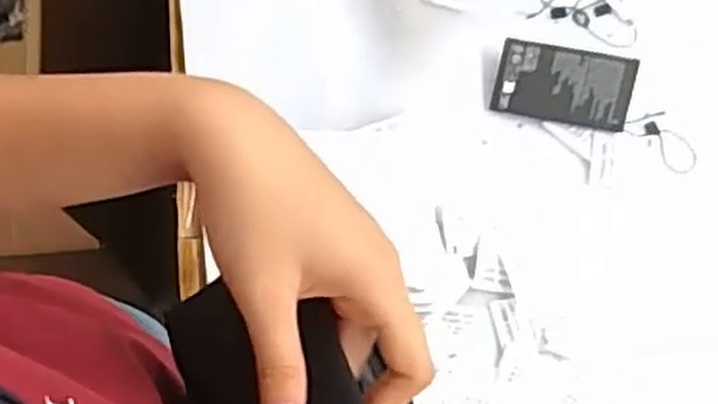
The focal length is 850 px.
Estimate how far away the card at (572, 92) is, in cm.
57.7
